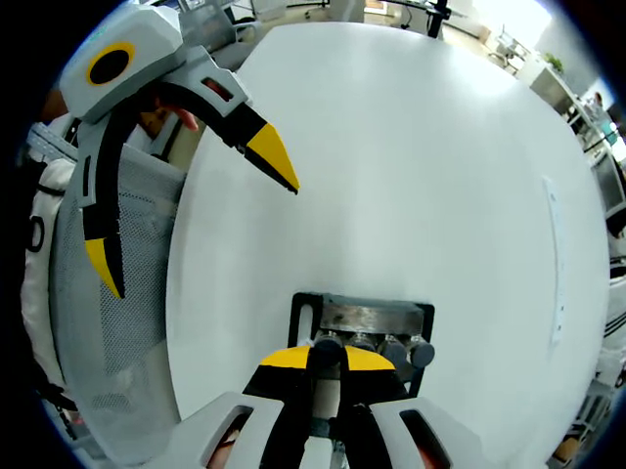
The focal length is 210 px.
spatial distance point (272, 186) to the dark rubber stopper near (326, 353) (inches)	7
the dark rubber stopper near (326, 353) camera range (inches)	5
point (319, 297) distance from viewpoint (inches)	7
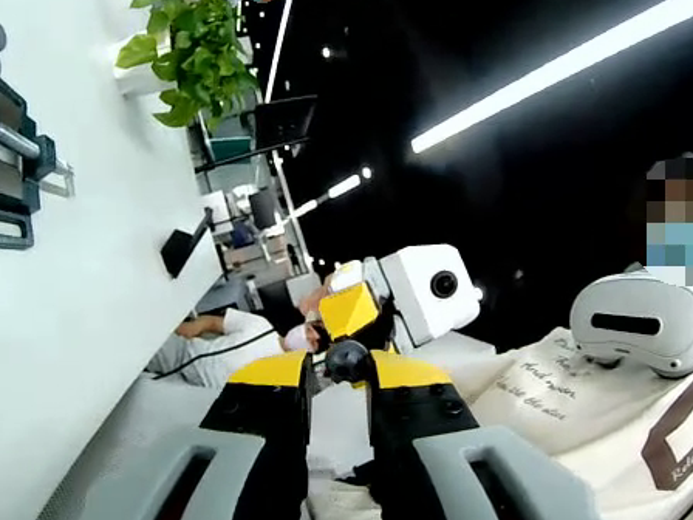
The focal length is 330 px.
spatial distance point (263, 19) to the dark stopper near (345, 358) (inches)	225
the dark stopper near (345, 358) camera range (inches)	5
point (147, 228) distance from viewpoint (inches)	22
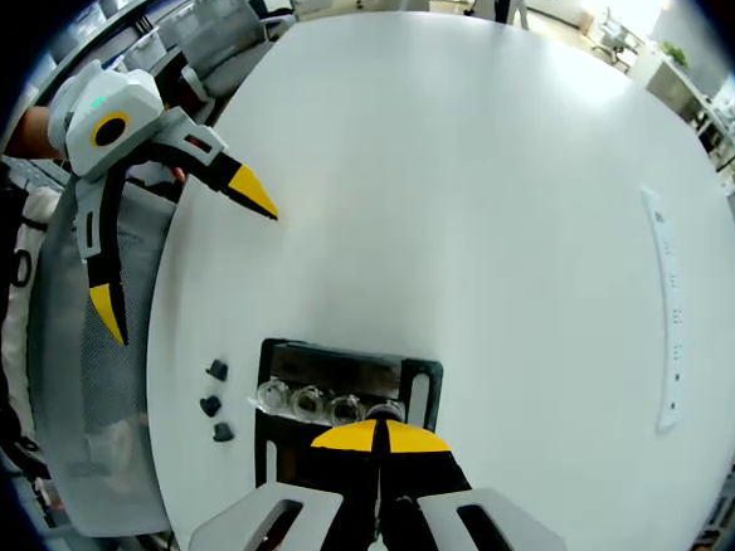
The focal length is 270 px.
spatial distance point (424, 183) to the vials near (312, 405) (inches)	8
the vials near (312, 405) camera range (inches)	5
point (281, 394) distance from viewpoint (inches)	5
